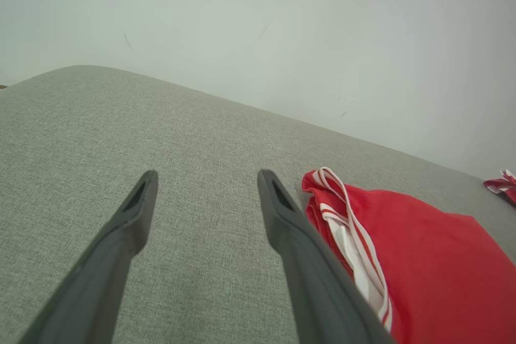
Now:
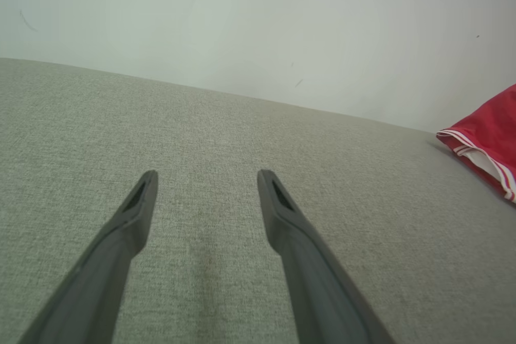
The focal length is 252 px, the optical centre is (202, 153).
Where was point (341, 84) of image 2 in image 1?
[384, 119]
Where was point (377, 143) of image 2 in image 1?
[407, 170]
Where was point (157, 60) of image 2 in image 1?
[222, 82]
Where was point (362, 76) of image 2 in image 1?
[406, 115]
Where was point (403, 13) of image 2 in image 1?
[449, 62]
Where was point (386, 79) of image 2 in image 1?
[429, 120]
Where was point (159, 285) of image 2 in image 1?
[237, 220]
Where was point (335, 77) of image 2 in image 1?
[379, 112]
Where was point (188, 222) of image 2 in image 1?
[254, 192]
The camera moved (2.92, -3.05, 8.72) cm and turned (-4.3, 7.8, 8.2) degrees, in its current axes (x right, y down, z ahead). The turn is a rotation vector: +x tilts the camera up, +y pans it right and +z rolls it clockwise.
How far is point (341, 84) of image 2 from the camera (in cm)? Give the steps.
In image 1: (384, 119)
Lens distortion: too large to triangulate
Depth by eye ≈ 55.7 cm
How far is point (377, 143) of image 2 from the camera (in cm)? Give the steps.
In image 1: (407, 170)
Lens distortion: too large to triangulate
Depth by eye ≈ 31.6 cm
